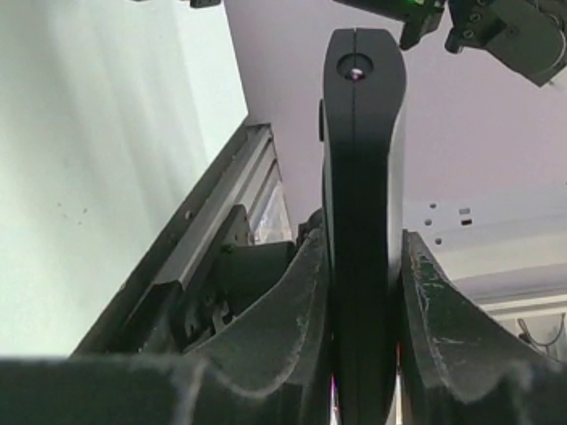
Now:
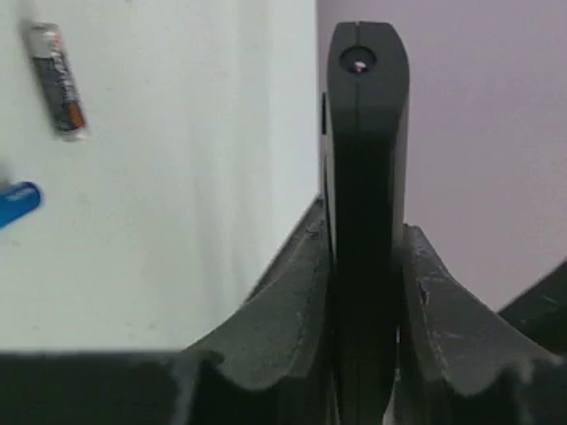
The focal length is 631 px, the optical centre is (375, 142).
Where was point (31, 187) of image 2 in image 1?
out of view
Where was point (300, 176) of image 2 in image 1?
[223, 91]
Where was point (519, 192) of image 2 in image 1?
[438, 77]
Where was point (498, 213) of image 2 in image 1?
[422, 101]
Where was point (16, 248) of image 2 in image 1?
out of view
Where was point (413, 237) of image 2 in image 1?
on the gripper
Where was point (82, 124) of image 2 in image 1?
out of view
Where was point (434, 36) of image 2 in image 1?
out of view
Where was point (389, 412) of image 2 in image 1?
moved
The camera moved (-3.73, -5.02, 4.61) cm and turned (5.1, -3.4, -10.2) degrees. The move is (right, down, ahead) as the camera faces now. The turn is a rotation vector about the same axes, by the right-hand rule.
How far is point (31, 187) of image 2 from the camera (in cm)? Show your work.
Same point in image 1: out of view, so can't triangulate
Depth ~ 20.2 cm
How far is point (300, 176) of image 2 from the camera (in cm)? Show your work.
Same point in image 1: (223, 91)
Lens distortion: small
With the camera's turn undone = (223, 91) rotated by (-5.1, 3.4, 10.2) degrees = (269, 125)
Parallax in y = 125 - 176 = -51 px
Pixels from centre = 125 - 142 = -17 px
Depth = (focal length * move down - pixels from centre * move ahead) / parallax = (631 * (-5.02) - (-17) * 4.61) / (-51) = (-3167.62 - (-78.37)) / (-51) = -3089.25 / (-51) = 60.6 cm
